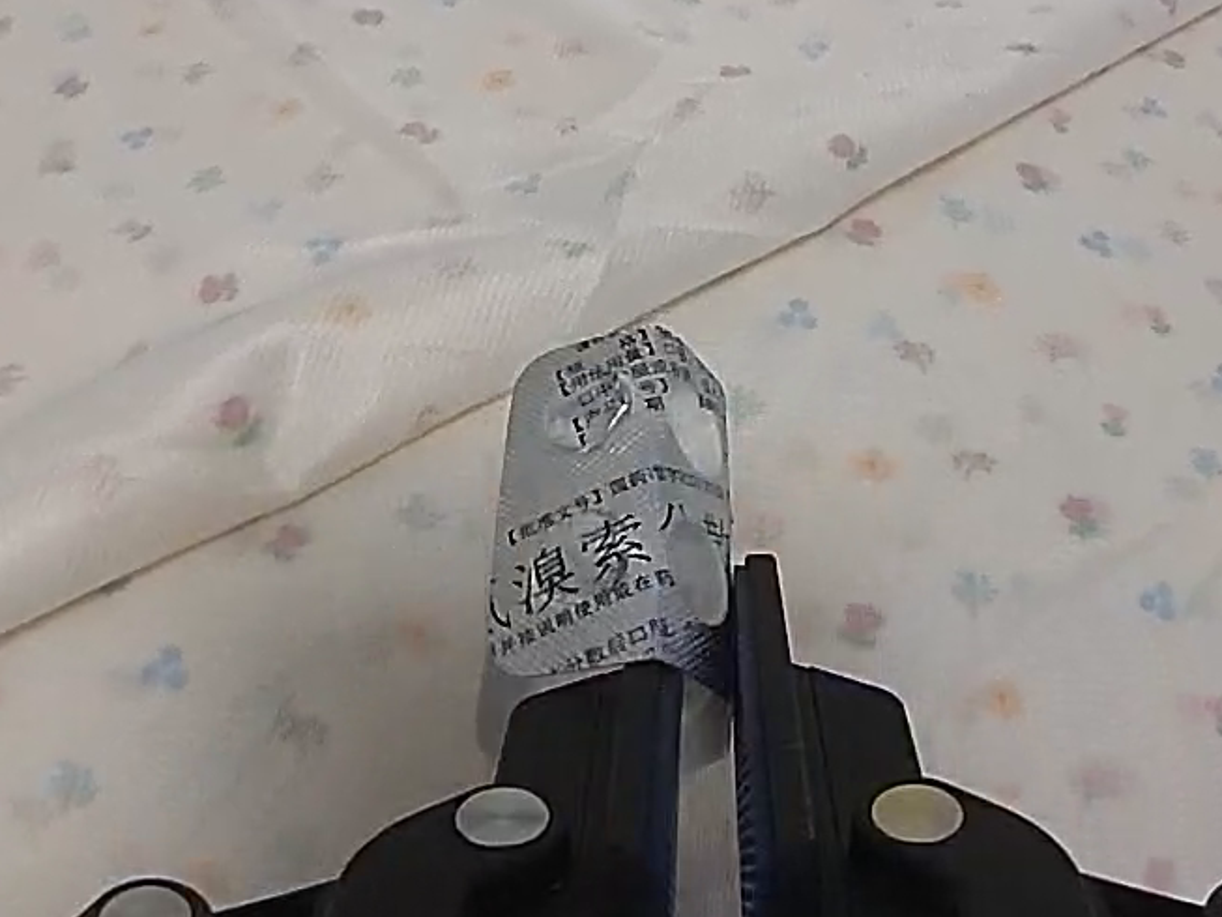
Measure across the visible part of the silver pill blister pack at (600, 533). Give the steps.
Real size ≈ 2.5 cm
Endpoints: (494, 529), (730, 540)
Size in the image = √((730 - 494)² + (540 - 529)²) = 236 px
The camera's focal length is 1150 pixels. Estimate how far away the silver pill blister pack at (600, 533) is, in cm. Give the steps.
Depth = focal length × real size / size in the image = 1150 × 2.5 / 236 = 12.2 cm
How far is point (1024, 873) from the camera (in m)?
0.070
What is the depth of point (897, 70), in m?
0.255
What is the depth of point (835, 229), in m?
0.230
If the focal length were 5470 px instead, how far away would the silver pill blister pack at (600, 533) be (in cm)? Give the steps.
Depth = focal length × real size / size in the image = 5470 × 2.5 / 236 = 57.9 cm
